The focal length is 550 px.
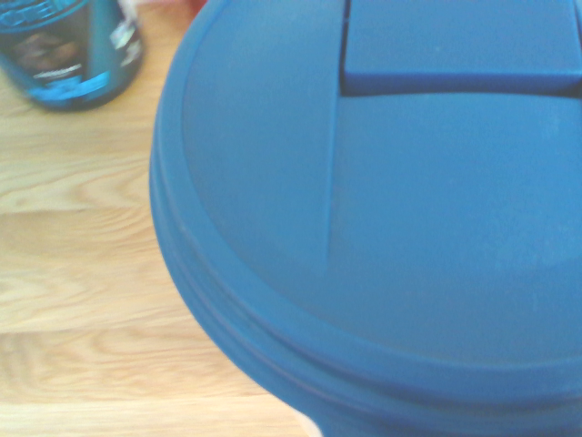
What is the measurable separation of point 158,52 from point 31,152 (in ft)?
0.48

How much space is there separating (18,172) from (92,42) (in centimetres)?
12.6

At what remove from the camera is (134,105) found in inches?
19.55

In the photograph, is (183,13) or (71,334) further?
(183,13)

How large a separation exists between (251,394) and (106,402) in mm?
97

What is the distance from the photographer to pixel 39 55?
0.44m

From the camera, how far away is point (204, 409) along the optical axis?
1.204 ft

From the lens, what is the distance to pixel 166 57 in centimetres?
52.1

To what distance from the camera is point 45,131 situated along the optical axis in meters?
0.49

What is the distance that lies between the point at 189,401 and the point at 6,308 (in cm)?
15.8

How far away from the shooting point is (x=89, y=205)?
450 mm

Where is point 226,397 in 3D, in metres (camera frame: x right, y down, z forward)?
(-0.044, 0.123, 0.370)

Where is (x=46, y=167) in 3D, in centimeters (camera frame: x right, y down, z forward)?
(-20.8, -3.9, 47.1)

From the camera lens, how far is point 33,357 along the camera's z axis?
0.39m

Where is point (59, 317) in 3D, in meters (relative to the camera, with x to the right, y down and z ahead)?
(-0.170, 0.076, 0.405)

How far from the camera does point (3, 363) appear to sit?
39.0cm

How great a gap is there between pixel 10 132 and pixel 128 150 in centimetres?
11.1

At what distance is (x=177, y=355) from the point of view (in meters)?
0.39

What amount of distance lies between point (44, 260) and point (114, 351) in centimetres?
9.7

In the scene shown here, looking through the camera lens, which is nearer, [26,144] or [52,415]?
[52,415]

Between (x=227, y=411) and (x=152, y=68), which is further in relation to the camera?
(x=152, y=68)
